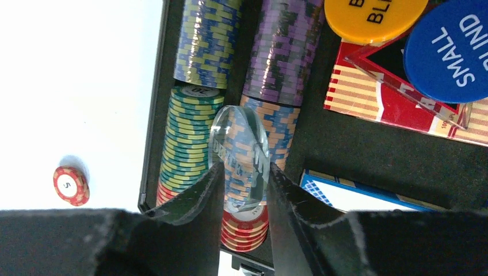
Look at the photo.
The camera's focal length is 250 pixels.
Question: so is the red-white chip at [72, 189] left of the tool tip or what
(A) Yes (B) No
Answer: (A)

